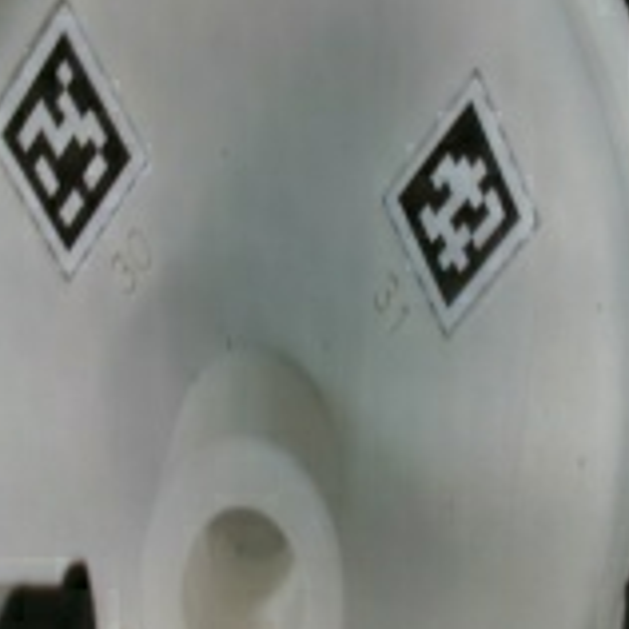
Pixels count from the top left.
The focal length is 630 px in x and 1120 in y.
[INFO] estimated depth of the surface at (252, 427): 5.1 inches
[INFO] depth reading for the surface at (53, 149): 5.5 inches
[INFO] estimated depth of the surface at (248, 543): 6.2 inches
[INFO] distance the surface at (336, 491) to the surface at (252, 547): 0.9 inches
[INFO] the surface at (252, 547) depth: 6.2 inches
